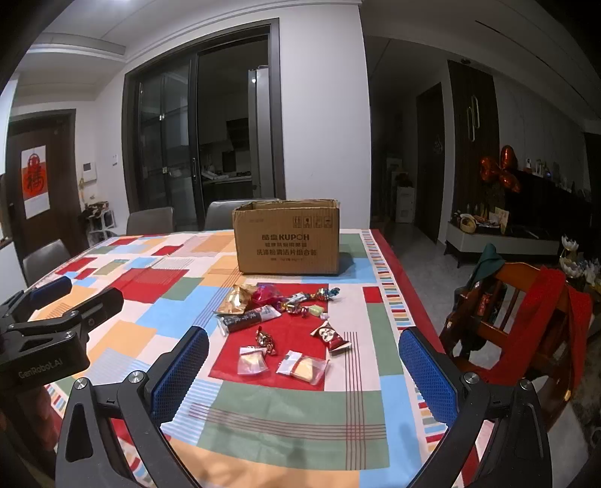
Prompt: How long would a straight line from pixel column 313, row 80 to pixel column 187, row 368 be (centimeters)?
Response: From pixel column 313, row 80 to pixel column 187, row 368 it is 170.2 centimeters.

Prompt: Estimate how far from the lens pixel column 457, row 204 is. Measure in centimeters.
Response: Seen from the camera, pixel column 457, row 204 lies at a depth of 213.2 centimeters.

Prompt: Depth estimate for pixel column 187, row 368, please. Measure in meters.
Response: Pixel column 187, row 368 appears at a camera distance of 0.083 meters.

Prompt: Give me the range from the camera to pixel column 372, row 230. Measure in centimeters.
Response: The range from the camera to pixel column 372, row 230 is 83.5 centimeters.

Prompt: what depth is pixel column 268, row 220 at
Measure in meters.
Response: Looking through the camera, pixel column 268, row 220 is about 0.486 meters away.

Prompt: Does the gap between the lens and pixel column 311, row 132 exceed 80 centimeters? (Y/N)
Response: Y

